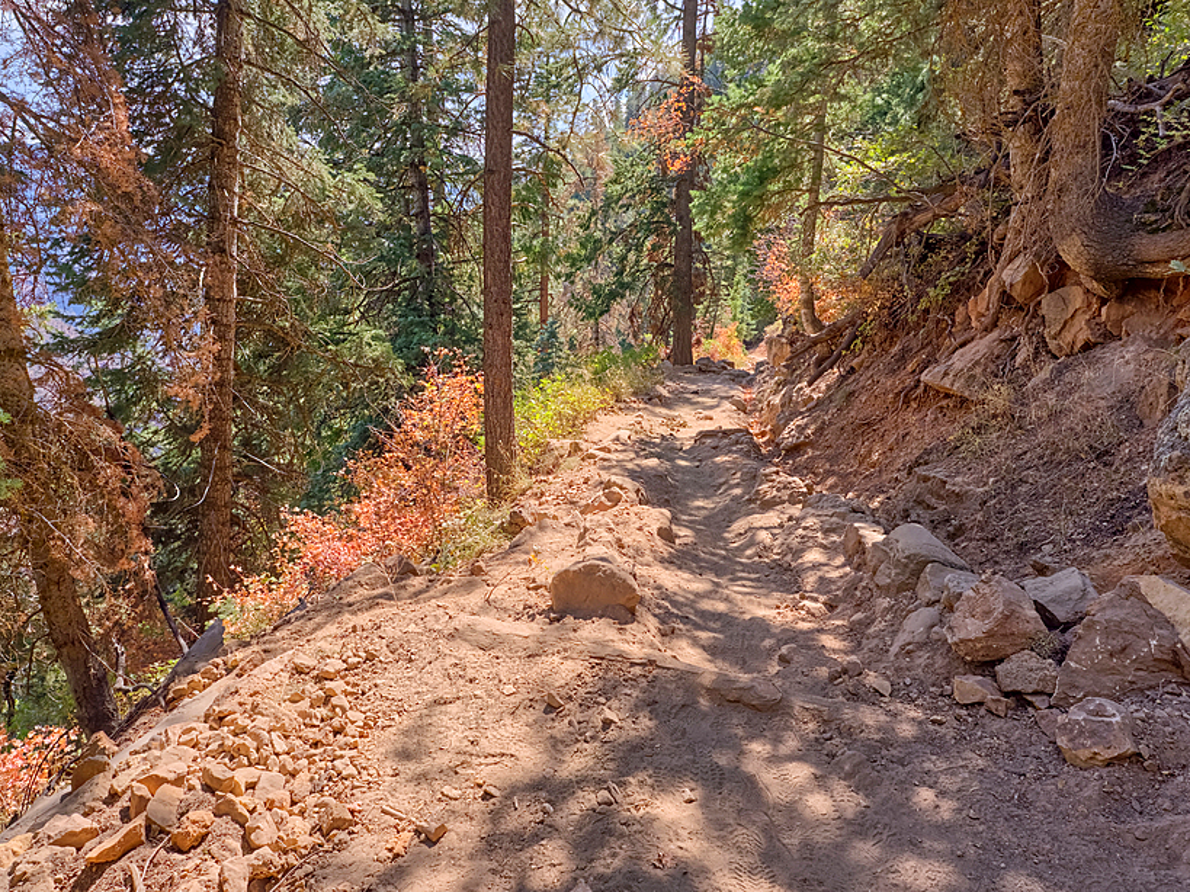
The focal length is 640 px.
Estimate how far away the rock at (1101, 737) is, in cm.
268.2
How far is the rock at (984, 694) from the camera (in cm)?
319.5
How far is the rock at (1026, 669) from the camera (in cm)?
311.7
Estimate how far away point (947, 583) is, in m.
4.023
